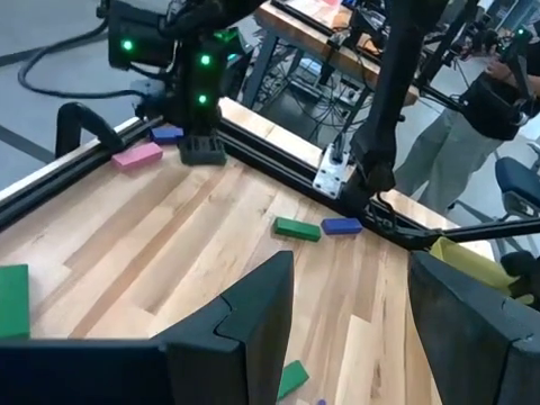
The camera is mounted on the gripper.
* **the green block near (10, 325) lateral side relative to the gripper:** Left
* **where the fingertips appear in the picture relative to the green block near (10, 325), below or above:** Above
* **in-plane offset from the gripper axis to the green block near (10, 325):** Left by 11.2 in, down by 6.0 in
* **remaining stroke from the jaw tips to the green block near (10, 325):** 6.5 in
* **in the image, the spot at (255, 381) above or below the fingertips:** Below
